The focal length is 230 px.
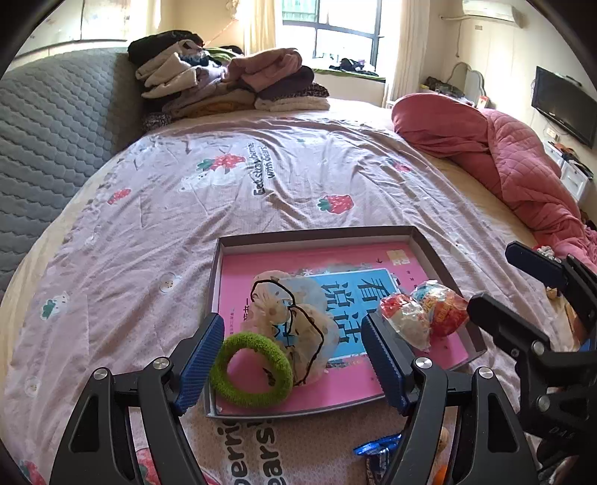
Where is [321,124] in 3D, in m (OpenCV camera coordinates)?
(0.093, -0.453, 0.698)

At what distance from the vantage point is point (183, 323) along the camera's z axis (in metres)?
0.238

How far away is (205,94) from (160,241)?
985mm

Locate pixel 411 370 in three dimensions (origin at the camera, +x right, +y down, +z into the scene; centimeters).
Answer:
(4.3, 4.2, 7.0)

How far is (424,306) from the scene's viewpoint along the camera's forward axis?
22.1cm

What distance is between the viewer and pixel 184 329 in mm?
232

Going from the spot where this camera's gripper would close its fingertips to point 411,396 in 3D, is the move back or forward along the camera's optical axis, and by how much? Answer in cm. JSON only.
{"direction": "back", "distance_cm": 7.1}

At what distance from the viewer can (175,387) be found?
64 mm

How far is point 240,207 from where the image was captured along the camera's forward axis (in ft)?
1.275

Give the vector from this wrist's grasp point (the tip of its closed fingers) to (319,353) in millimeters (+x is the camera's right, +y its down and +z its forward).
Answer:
(22, 52, 61)

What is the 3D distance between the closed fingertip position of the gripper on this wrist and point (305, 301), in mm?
81

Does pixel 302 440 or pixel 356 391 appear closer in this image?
pixel 302 440

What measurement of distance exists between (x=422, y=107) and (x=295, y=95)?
24.40 inches

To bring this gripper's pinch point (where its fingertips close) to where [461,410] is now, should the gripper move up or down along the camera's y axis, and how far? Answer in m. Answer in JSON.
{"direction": "down", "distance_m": 0.024}

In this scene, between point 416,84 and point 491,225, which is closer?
point 491,225

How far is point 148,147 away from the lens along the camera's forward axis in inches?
23.66

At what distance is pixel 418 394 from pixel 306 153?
0.575 m

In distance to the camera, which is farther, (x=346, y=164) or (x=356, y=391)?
(x=346, y=164)

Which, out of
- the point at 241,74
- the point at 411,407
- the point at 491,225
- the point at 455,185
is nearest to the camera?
the point at 411,407

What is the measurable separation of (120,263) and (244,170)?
31.9 centimetres

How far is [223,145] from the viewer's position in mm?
572

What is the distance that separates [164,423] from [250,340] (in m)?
0.142

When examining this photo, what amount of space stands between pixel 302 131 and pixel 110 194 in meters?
0.591

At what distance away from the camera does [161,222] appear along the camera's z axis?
13.97 inches

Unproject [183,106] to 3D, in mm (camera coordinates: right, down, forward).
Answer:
(-568, -757, 889)

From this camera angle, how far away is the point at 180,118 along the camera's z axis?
917 millimetres

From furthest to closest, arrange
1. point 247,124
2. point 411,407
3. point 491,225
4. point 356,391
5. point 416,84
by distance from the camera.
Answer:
1. point 416,84
2. point 247,124
3. point 491,225
4. point 356,391
5. point 411,407
